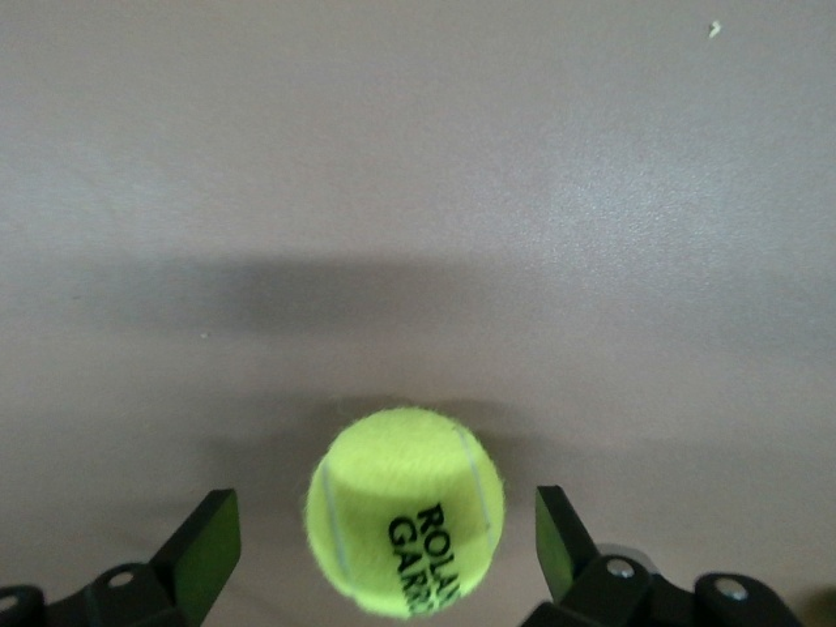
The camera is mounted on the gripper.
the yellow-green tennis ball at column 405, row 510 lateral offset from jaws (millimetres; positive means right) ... 6
